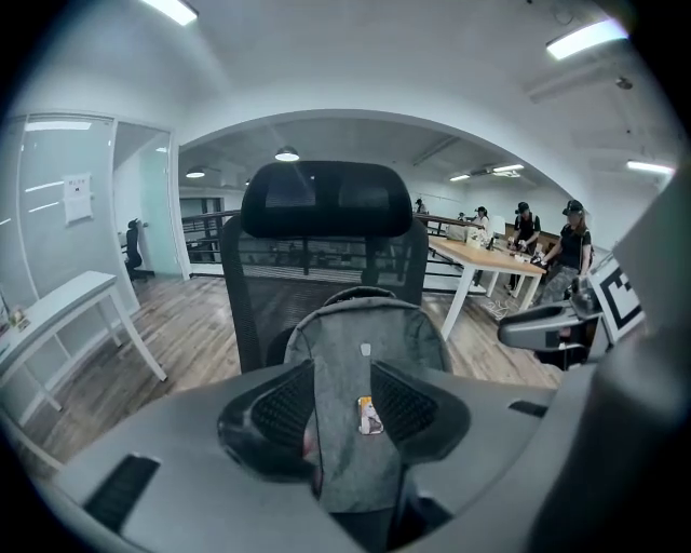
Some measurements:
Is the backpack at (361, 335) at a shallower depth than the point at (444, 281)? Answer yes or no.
Yes

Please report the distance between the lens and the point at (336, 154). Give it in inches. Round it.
Roughly 173 in

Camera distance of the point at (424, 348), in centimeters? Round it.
Roughly 28 cm

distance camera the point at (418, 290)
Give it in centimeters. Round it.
Roughly 39 cm

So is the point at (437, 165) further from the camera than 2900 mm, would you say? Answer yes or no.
Yes

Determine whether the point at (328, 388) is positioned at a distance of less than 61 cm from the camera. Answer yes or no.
Yes

